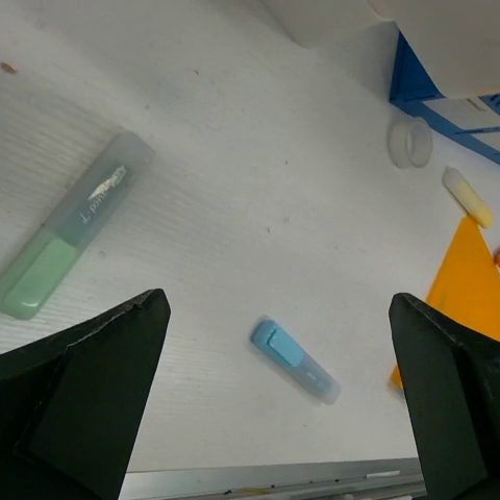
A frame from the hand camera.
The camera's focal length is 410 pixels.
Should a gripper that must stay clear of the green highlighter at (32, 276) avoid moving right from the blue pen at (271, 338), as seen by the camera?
no
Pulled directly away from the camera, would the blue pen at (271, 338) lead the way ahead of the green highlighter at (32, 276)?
yes
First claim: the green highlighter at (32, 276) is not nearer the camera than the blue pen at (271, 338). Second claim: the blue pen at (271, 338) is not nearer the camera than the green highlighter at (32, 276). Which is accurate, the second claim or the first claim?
the second claim
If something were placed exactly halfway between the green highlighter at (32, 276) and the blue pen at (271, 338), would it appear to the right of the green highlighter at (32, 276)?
yes
